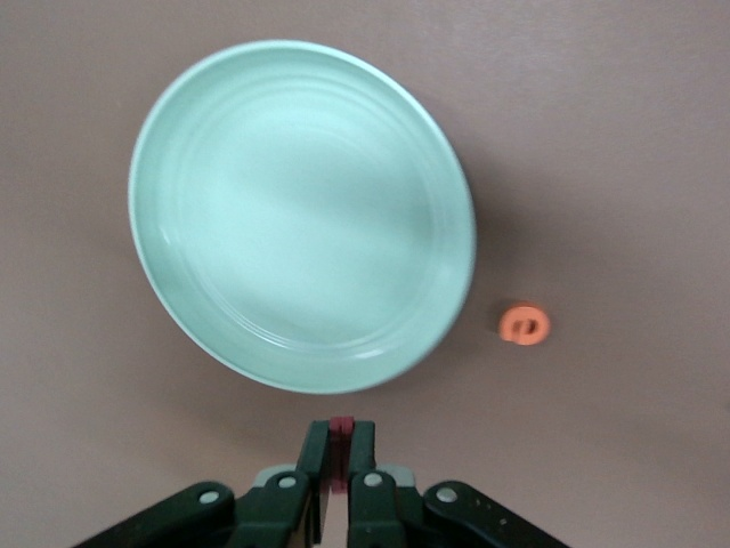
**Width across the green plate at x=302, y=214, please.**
approximately 19.5 cm

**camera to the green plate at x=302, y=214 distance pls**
approximately 26.0 cm

